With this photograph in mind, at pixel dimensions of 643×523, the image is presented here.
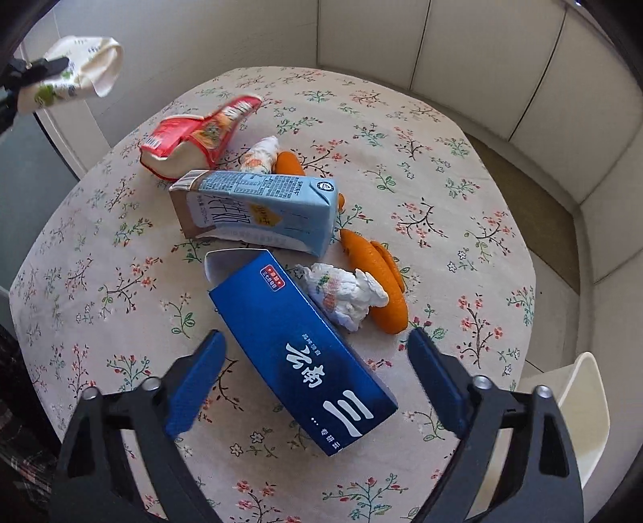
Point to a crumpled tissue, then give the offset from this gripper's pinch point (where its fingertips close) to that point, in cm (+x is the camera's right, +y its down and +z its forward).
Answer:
[345, 294], offset (1.5, -2.1, 1.2)

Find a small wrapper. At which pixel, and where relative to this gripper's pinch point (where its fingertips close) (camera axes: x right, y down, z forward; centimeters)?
[259, 154], offset (-5.0, -13.3, 6.5)

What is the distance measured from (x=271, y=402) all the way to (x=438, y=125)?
1.239 ft

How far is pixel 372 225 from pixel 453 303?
0.092 meters

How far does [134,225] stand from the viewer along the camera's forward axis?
0.201m

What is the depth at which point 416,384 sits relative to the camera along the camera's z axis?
14.8 cm

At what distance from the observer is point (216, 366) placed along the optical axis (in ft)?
0.308

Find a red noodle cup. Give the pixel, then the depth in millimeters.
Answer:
(197,137), 176 millimeters

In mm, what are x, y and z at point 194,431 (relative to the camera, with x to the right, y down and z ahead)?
(-86, 116, 129)

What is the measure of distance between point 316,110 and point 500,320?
0.302 meters

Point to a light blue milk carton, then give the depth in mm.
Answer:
[257, 208], 154 mm

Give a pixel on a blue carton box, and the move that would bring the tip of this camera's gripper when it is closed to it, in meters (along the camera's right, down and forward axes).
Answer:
(301, 346), offset (-0.008, -0.001, -0.022)

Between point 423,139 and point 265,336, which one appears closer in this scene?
point 265,336

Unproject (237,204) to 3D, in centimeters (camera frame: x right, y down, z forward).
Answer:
(-5.2, -4.1, 15.4)

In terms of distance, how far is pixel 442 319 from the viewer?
167mm

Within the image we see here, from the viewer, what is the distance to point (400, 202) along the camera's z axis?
21.6cm

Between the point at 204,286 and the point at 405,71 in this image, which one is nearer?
the point at 204,286

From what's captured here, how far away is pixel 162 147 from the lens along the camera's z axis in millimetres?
177

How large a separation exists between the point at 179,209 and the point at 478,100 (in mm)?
898

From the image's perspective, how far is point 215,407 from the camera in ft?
0.454

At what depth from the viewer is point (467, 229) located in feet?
0.675

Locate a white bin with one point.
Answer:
(583, 406)

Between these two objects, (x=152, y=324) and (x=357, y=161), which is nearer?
(x=152, y=324)
